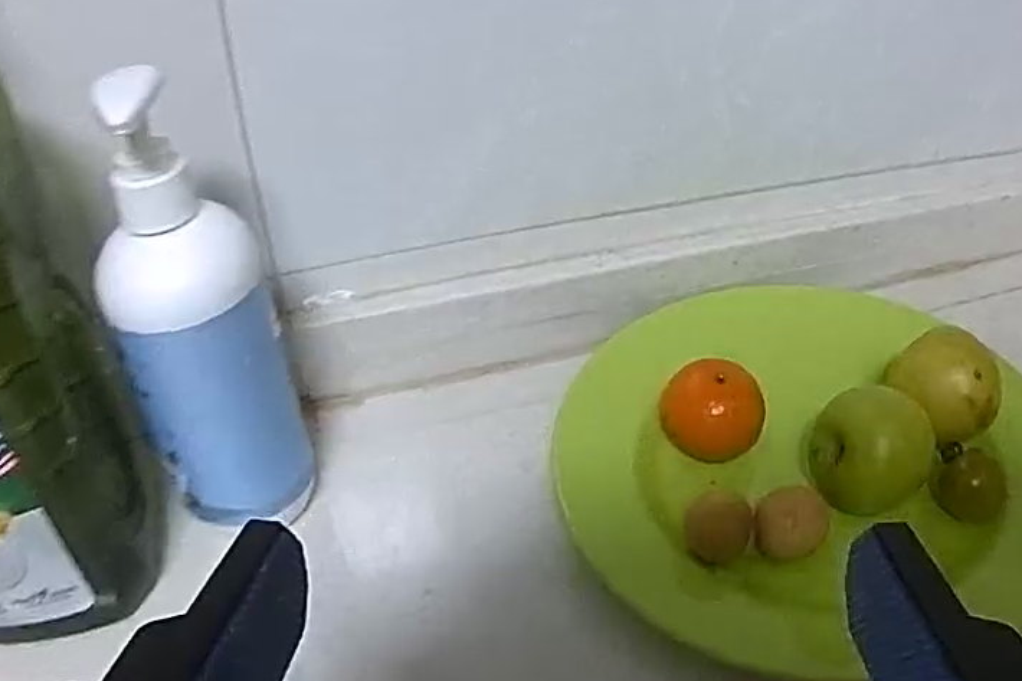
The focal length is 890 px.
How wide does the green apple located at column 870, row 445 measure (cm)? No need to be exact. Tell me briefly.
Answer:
Best guess: 5 cm.
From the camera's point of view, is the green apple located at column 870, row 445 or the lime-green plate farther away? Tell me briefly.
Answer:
I'd go with the lime-green plate.
